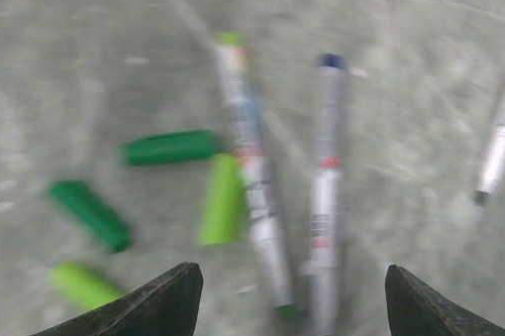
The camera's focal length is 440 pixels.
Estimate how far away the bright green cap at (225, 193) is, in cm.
19.8
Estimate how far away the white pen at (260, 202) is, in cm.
20.4
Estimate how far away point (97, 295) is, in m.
0.19
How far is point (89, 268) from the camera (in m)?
0.20
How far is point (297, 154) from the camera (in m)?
0.21
